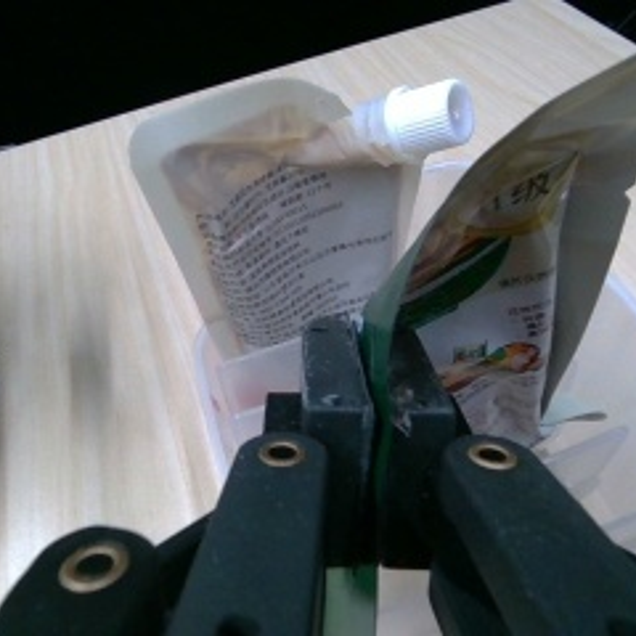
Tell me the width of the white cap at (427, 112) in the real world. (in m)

approximately 0.015 meters

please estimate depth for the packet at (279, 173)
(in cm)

approximately 16.5 centimeters

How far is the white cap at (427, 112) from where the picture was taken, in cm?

approximately 14.5 centimeters

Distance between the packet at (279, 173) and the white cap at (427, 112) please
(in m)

approximately 0.044 meters

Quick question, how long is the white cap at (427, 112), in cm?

approximately 2.4 centimeters

